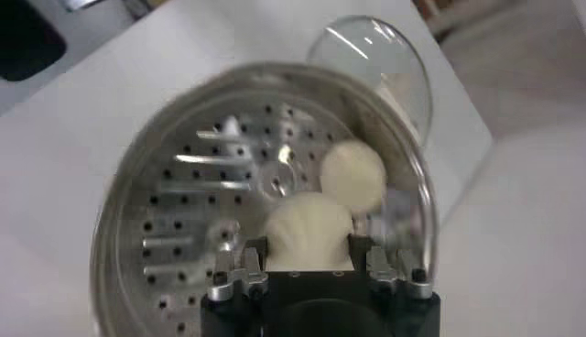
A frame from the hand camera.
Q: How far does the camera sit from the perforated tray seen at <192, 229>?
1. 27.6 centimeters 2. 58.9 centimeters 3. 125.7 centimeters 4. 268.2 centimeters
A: 1. 27.6 centimeters
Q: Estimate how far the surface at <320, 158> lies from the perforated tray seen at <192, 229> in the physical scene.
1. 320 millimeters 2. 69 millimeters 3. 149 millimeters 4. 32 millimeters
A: 3. 149 millimeters
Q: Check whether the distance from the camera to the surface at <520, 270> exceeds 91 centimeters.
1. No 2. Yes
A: 1. No
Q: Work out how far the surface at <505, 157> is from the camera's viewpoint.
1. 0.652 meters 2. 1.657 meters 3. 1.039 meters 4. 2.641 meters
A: 1. 0.652 meters
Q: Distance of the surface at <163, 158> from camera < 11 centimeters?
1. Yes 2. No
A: 2. No
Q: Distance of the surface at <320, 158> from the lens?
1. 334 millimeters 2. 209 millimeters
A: 1. 334 millimeters
